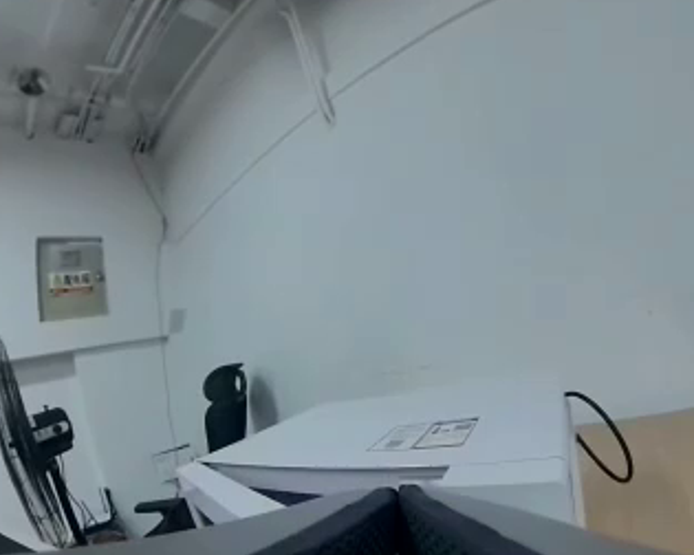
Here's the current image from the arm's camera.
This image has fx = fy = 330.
> For this image, determine the depth of pixel <137, 78>. (in cm)
It's 205.5 cm away.
> How far away does the oven located at <424, 426> sit from the point where this was shot? (in cm)
32.7 cm from the camera.
> Estimate the distance from the camera to pixel <186, 355>. (in cm)
About 235.8 cm from the camera.
> What is the depth value of pixel <523, 117>? (in cm)
Estimated at 93.1 cm.
